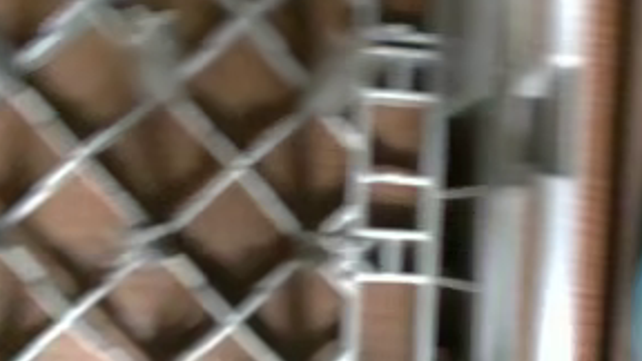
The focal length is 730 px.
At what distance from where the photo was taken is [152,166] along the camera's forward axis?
0.881 feet

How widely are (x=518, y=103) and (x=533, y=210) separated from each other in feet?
0.121

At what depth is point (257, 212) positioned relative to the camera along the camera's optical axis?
27.2 cm

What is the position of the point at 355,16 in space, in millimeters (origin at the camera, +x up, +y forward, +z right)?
(61, 275, 13)

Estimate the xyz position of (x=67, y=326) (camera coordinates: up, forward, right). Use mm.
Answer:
(-52, 259, -90)

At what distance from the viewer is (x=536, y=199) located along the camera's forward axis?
0.624ft

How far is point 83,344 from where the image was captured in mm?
261

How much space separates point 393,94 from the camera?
26.9cm

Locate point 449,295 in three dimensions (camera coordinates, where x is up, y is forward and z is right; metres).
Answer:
(-0.044, 0.270, 0.049)

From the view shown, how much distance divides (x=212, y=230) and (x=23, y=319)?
74mm

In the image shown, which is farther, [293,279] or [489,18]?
[293,279]

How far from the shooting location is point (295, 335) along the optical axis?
0.893 feet

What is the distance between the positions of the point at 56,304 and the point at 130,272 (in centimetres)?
2.7

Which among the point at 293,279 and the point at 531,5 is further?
the point at 293,279

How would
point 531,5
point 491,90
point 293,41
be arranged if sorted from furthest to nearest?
point 293,41 > point 491,90 > point 531,5

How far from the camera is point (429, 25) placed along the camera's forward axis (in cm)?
27.8

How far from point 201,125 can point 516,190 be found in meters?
0.117

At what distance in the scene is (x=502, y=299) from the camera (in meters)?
0.218

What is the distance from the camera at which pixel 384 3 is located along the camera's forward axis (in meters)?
0.282

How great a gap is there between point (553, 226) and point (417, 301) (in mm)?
94

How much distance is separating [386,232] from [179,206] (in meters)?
0.077

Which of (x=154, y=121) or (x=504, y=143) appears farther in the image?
(x=154, y=121)

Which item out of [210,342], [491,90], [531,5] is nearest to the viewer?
[531,5]
